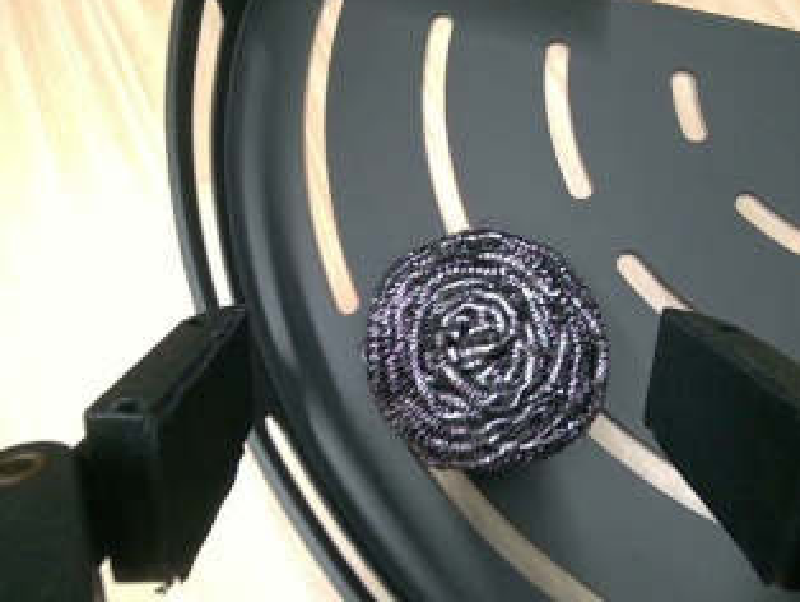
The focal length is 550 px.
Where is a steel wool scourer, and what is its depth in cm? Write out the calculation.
Pixel: (487, 345)
Endpoints: (368, 372), (603, 325)
Size in pixels = sqrt((603 - 368)^2 + (372 - 325)^2) = 240 px
Actual size ≈ 5.4 cm
Depth = focal length * actual size / size in pixels = 550 * 5.4 / 240 = 12.4 cm
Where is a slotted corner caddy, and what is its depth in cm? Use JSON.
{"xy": [673, 154], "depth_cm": 17.0}
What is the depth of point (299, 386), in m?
0.16
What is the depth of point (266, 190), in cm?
18.0
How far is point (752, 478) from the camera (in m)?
0.07
